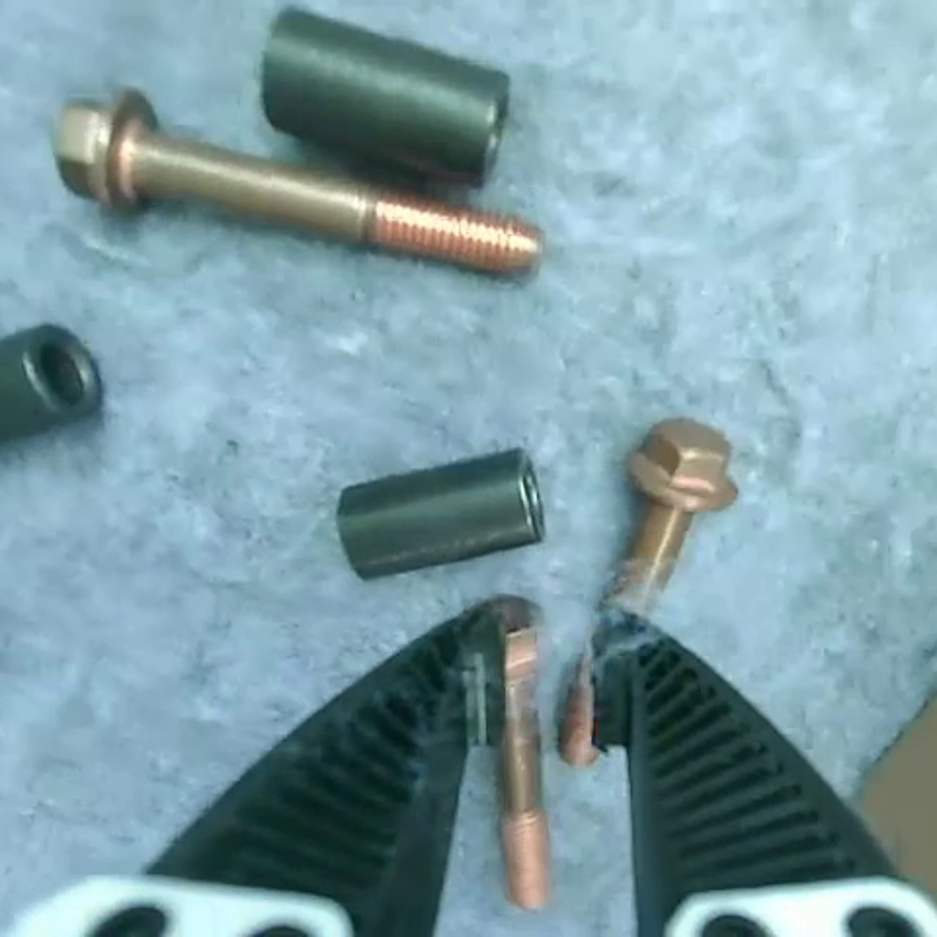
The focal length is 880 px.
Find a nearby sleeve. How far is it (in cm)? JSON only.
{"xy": [442, 510], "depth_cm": 15.3}
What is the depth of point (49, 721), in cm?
18.7
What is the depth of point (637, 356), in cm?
15.7
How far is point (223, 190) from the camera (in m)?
0.140
